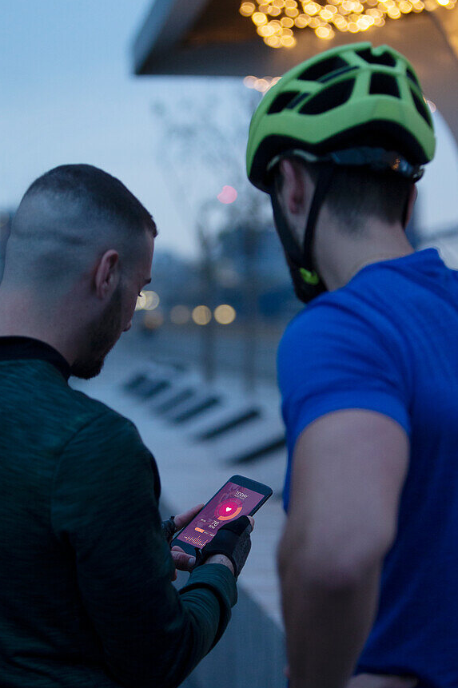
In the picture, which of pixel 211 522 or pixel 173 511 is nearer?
pixel 211 522

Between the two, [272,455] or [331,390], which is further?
[272,455]

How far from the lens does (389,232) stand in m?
1.28

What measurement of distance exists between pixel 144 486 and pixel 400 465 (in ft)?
1.47

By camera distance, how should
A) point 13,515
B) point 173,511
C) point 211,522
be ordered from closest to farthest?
1. point 13,515
2. point 211,522
3. point 173,511

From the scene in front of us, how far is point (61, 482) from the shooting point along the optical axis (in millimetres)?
1260

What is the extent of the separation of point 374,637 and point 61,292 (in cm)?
78

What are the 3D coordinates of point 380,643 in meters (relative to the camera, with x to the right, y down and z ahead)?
(0.22, 0.43, 1.19)

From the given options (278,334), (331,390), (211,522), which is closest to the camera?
(331,390)

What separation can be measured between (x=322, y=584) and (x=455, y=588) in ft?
0.88

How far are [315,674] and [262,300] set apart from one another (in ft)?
90.4

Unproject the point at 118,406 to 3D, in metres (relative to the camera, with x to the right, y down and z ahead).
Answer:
(-2.49, 1.41, 18.81)

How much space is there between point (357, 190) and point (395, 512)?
1.65 ft

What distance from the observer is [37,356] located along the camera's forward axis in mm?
1399

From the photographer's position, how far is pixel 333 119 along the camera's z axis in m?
1.26

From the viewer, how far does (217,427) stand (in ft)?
41.1

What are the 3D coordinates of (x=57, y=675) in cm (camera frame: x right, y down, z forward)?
(-28, 54, 134)

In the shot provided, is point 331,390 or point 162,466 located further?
point 162,466

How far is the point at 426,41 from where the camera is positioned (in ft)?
21.8

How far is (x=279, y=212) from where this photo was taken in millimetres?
1367

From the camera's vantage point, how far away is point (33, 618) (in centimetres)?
133

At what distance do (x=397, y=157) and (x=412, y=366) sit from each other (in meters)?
0.34

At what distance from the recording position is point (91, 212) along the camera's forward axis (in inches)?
59.8
